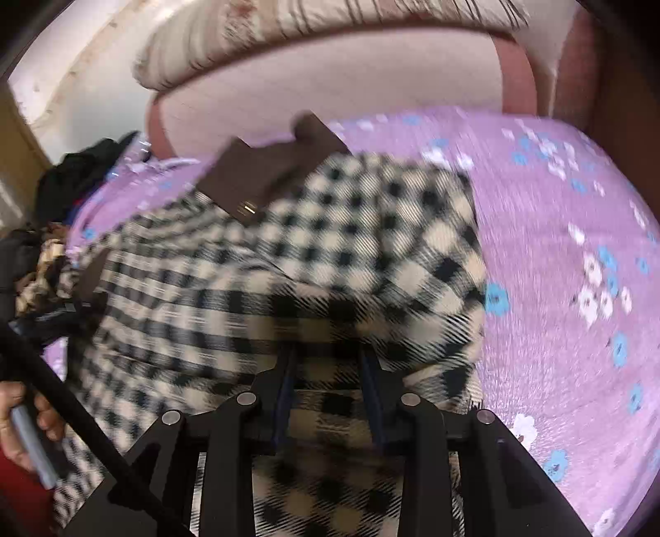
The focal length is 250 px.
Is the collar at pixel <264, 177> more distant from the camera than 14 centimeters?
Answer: Yep
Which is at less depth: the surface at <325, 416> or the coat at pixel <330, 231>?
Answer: The surface at <325, 416>
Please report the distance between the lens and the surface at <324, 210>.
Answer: 19.2 centimeters
